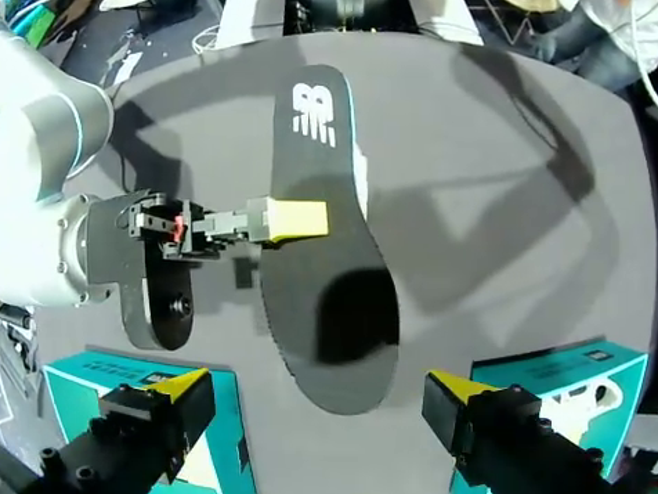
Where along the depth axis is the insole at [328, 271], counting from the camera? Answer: 19.0 centimetres.
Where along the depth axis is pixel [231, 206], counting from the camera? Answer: 44.8 centimetres.
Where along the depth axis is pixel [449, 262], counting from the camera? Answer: 42.7 centimetres.
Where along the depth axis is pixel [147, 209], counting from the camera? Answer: 14.4 centimetres.
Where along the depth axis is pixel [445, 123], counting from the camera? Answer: 43.8 centimetres.
